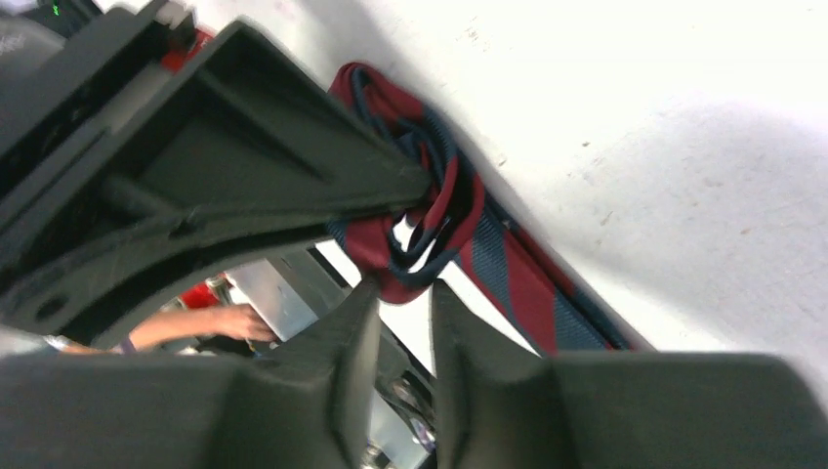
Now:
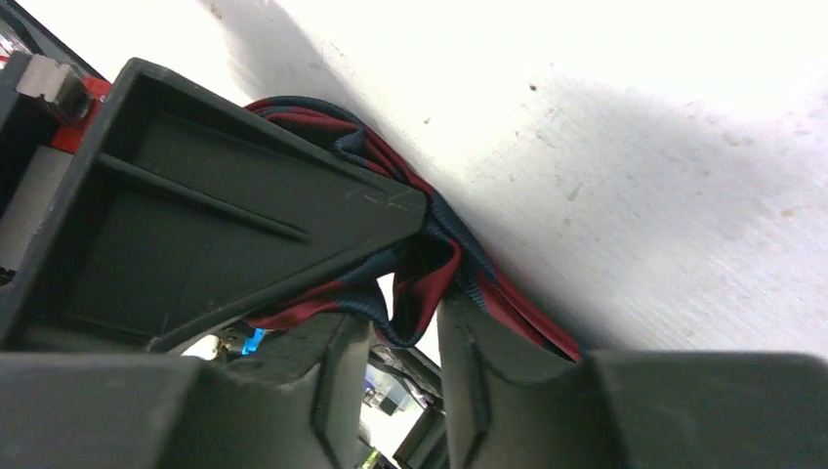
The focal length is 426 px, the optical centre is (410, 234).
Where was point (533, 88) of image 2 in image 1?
[585, 145]
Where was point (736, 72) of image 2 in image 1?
[708, 144]
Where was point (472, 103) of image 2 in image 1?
[540, 152]
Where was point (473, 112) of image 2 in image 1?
[539, 159]
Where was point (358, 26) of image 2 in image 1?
[466, 96]
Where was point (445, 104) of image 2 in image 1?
[520, 151]
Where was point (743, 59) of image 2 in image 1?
[711, 137]
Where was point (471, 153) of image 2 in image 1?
[532, 188]
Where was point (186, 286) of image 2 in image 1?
moved
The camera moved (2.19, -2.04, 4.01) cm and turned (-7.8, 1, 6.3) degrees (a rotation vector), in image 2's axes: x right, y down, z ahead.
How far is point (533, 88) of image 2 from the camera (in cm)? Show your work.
In image 1: (585, 145)
Lens distortion: small
With the camera's turn undone = (585, 145) rotated by (7.8, -1, -6.3) degrees = (569, 64)
Parallax in x = 569 - 533 = 36 px
Pixels from centre = 569 - 410 = 159 px
Depth = (focal length × move right - pixels from centre × move ahead) / parallax = (426 × 2.19 - 159 × 4.01) / 36 = (932.94 - 637.59) / 36 = 295.35 / 36 = 8.2 cm
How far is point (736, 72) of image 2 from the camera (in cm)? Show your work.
In image 1: (708, 144)
Lens distortion: small
With the camera's turn undone = (708, 144) rotated by (7.8, -1, -6.3) degrees = (695, 49)
Parallax in x = 695 - 736 = -41 px
Pixels from centre = 695 - 410 = 285 px
Depth = (focal length × move right - pixels from centre × move ahead) / parallax = (426 × 2.19 - 285 × 4.01) / (-41) = (932.94 - 1142.85) / (-41) = -209.91 / (-41) = 5.1 cm
